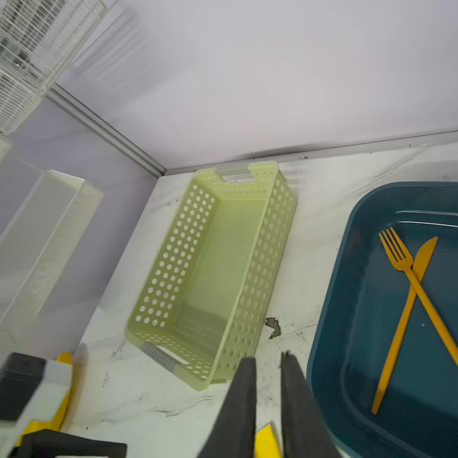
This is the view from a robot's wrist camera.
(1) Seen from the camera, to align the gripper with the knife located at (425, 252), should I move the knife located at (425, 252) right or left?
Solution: Left.
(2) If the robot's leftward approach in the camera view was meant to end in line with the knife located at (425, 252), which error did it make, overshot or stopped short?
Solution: Overshot.
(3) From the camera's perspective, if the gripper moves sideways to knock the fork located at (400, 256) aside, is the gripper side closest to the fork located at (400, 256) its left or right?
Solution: Right.
